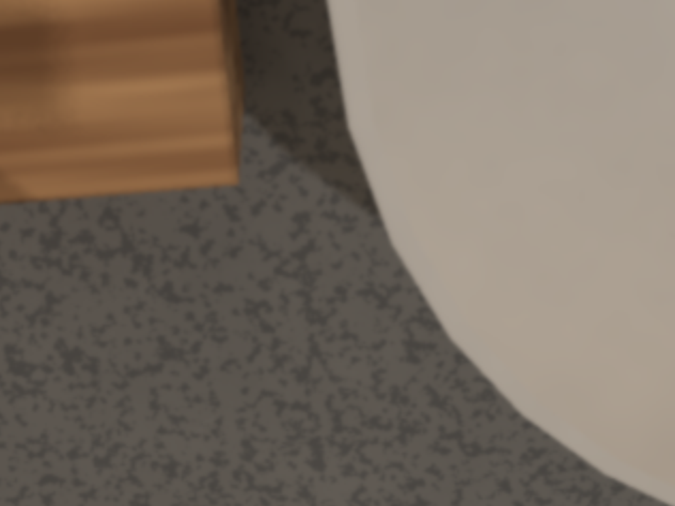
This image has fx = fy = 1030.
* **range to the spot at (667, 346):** 6.7 in
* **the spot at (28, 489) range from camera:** 8.7 in
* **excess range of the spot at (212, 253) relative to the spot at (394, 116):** 2.6 in
